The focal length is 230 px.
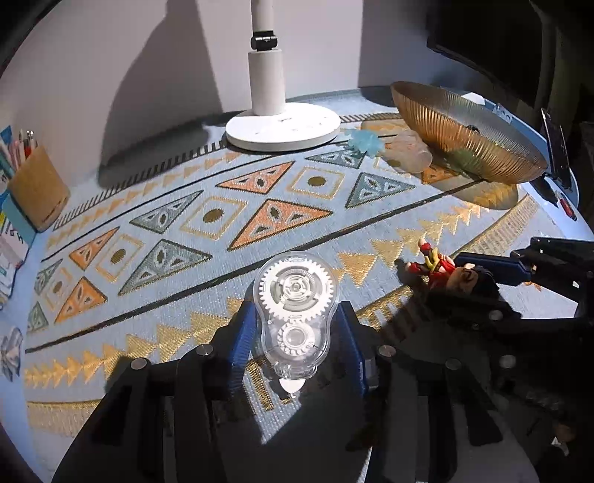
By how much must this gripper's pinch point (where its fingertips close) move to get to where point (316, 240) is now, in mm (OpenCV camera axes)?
(16, -40, 33)

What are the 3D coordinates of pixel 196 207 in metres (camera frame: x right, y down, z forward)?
(-0.089, -0.037, 0.192)

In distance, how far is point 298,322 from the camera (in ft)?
0.370

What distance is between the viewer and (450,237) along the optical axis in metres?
0.160

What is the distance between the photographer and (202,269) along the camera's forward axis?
15.0 cm

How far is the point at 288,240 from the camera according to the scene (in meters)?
0.164

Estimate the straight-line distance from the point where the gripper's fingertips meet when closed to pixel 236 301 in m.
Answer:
0.036

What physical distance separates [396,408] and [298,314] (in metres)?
0.073

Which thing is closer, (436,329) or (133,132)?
(436,329)

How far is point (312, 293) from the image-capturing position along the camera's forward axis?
12.3 cm

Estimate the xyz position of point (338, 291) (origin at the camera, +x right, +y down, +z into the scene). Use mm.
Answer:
(24, 24, 124)

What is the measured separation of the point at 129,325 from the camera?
0.401 feet

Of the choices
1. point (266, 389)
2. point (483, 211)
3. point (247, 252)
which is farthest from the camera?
point (483, 211)

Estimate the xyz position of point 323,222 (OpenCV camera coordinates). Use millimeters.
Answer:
(22, -20, 174)

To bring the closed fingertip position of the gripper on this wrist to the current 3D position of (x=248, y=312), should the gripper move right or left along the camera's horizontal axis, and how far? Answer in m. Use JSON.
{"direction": "left", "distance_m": 0.022}

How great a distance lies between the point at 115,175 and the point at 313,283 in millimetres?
337

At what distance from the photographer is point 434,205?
185 millimetres

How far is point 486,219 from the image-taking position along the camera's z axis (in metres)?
0.173

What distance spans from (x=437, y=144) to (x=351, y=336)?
242mm

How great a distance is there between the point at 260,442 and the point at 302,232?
141mm

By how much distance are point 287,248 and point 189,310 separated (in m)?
0.079

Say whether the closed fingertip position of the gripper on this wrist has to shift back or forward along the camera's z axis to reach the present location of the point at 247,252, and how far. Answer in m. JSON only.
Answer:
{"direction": "forward", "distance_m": 0.028}

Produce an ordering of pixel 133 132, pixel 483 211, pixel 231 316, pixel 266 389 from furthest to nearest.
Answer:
pixel 133 132
pixel 483 211
pixel 231 316
pixel 266 389

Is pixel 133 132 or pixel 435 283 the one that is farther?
pixel 133 132

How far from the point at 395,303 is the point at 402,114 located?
242 mm

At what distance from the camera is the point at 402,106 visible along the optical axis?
0.710ft

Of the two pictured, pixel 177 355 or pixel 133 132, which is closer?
pixel 177 355
